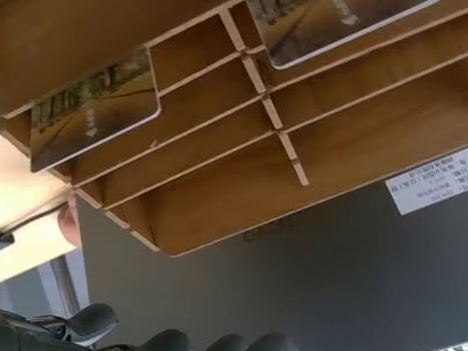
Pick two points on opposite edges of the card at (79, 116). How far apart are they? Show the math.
True size ≈ 5.6 cm
Endpoints: (30, 141), (154, 79)
Size in the image = √((154 - 30)² + (141 - 79)²) = 139 px
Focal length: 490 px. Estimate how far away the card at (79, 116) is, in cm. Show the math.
Distance from the camera = focal length × true size / size in the image = 490 × 5.6 / 139 = 19.7 cm
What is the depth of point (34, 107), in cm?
21.0
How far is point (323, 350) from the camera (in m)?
0.35
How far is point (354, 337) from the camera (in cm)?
34.1
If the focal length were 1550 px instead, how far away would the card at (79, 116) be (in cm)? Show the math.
Distance from the camera = focal length × true size / size in the image = 1550 × 5.6 / 139 = 62.4 cm
